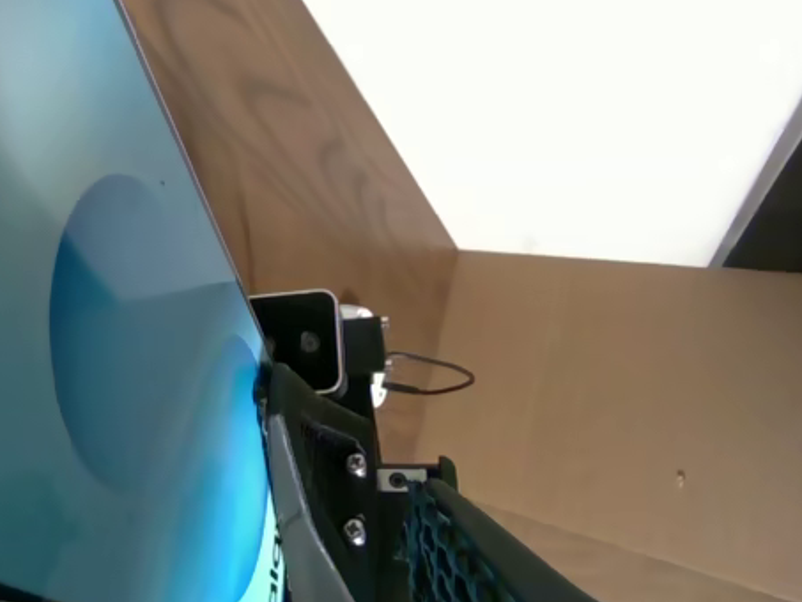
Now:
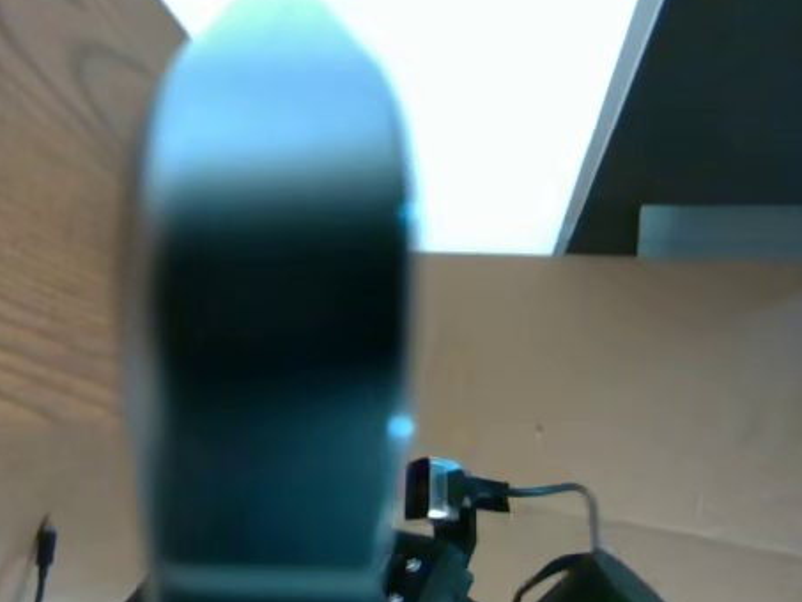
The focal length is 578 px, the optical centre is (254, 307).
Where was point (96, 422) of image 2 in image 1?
hidden
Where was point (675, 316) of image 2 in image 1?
out of view
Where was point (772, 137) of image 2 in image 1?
out of view
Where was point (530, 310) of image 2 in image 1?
[673, 332]
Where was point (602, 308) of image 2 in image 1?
[772, 336]
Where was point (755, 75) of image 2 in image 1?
out of view
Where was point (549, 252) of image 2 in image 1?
[706, 262]
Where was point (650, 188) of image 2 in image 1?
out of view
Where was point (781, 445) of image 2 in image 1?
out of view
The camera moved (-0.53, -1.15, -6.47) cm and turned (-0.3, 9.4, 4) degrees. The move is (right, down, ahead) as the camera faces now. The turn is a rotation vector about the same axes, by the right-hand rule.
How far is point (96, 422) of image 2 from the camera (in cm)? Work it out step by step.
In image 1: hidden, so can't triangulate
Depth by eye ≈ 44.7 cm
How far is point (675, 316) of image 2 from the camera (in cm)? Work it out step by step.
In image 1: out of view, so can't triangulate
Depth by eye ≈ 88.9 cm
